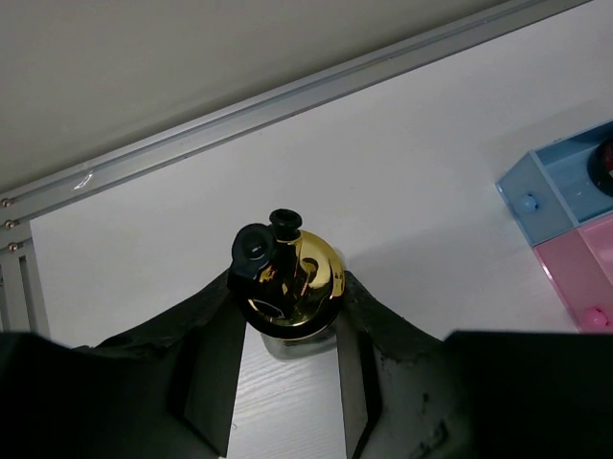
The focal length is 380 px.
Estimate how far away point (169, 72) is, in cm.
38.0
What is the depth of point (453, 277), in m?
0.368
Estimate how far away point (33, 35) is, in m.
0.297
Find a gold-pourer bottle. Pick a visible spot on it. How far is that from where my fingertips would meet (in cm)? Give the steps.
Where the fingertips would meet: at (291, 275), depth ~ 14.9 cm
Gold-pourer bottle: at (285, 276), depth ~ 11.9 cm
Forward = object depth - fingertip depth = 11.9 - 14.9 = -3.0 cm
Right of the fingertips ~ 0.0 cm
Down from the fingertips ~ -0.3 cm
Straight-line distance = sqrt(forward**2 + right**2 + down**2) = sqrt((-3.0)**2 + 0.0**2 + (-0.3)**2) = 3.0 cm
